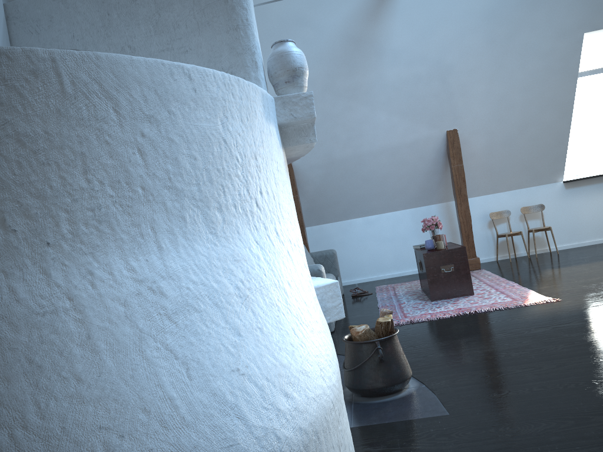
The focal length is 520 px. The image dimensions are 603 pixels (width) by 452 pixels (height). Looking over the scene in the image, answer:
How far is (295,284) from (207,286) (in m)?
0.51

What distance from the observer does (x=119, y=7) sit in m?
2.49

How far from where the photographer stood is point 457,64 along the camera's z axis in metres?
6.20

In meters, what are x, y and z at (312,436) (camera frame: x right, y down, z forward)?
(0.03, 0.60, 1.48)

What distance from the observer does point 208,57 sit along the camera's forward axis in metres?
2.45

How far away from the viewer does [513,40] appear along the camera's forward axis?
6025mm

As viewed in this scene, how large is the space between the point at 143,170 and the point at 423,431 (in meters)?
1.60

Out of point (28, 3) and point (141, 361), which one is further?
point (28, 3)

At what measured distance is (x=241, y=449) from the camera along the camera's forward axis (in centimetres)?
127

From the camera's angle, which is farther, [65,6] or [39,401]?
[65,6]

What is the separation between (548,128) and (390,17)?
2.65m

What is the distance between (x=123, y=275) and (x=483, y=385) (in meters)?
1.99

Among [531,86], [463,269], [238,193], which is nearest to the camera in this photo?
[238,193]

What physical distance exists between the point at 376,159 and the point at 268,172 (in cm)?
507

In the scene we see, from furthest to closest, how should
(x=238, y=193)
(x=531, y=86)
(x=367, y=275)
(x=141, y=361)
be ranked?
(x=367, y=275) → (x=531, y=86) → (x=238, y=193) → (x=141, y=361)

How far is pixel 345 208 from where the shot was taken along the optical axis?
24.9 ft

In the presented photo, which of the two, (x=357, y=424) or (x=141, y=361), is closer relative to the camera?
(x=141, y=361)

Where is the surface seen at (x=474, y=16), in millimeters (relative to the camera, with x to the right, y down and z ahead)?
(1937, -2345, 5833)

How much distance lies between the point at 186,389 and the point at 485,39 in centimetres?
586

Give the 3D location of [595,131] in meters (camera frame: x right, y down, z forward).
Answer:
(12.17, -3.92, 21.65)

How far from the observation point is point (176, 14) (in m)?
2.47

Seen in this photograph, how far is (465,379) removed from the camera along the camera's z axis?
2818mm

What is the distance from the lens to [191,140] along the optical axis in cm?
176
